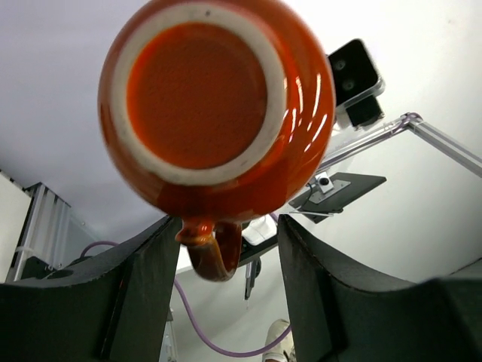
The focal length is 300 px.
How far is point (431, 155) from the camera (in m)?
1.211
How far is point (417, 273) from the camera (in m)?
2.131
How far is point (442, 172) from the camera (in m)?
1.333
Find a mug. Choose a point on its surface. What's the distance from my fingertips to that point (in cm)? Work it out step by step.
Where the fingertips would meet: pixel (228, 218), depth: about 14.9 cm
Mug: pixel (216, 90), depth: about 8.0 cm
Ahead = object depth - fingertip depth = 8.0 - 14.9 = -6.9 cm
Right of the fingertips: about 0.0 cm
Down from the fingertips: about -4.3 cm
Total distance = sqrt(ahead^2 + right^2 + down^2) = sqrt((-6.9)^2 + 0.0^2 + (-4.3)^2) = 8.1 cm
